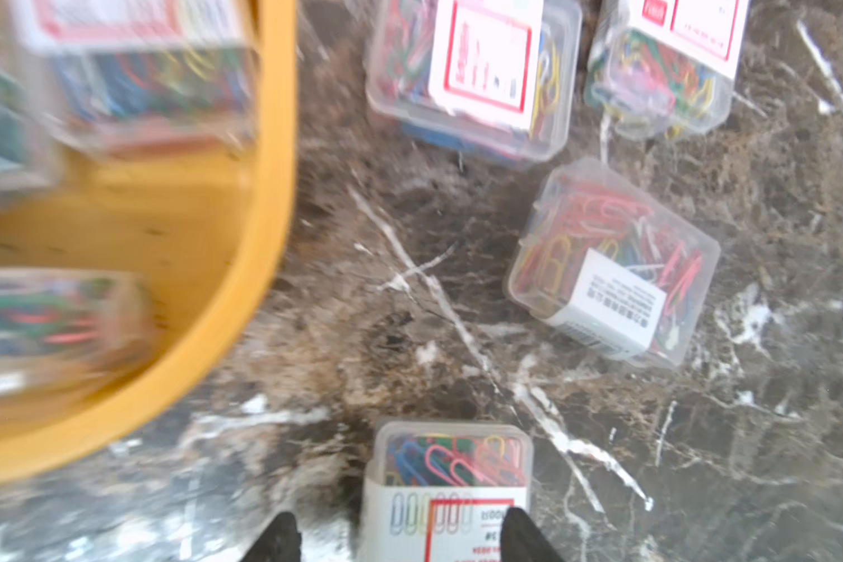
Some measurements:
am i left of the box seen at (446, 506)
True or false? true
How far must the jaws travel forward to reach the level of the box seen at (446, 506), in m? Around 0.017 meters forward.
